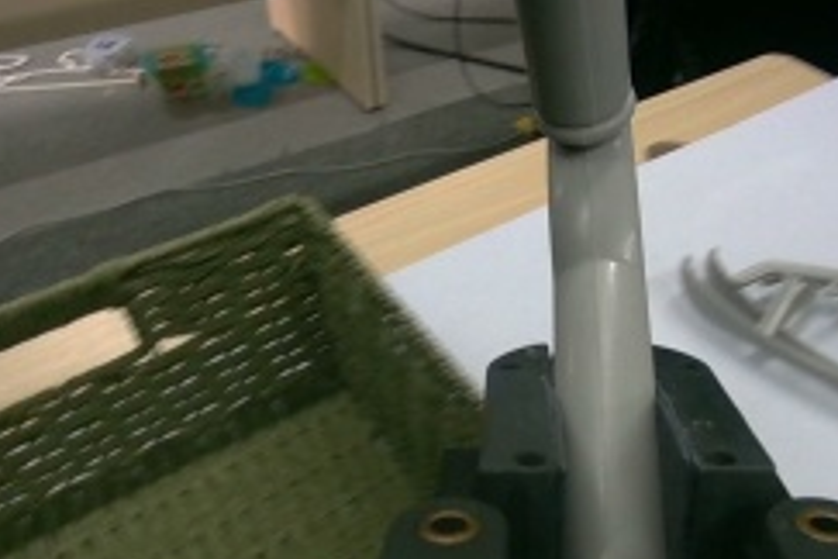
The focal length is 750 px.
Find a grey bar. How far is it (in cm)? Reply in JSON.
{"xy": [601, 460], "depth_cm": 9.3}
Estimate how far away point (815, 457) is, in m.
0.414
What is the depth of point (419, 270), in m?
0.522
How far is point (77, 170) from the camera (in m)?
1.756
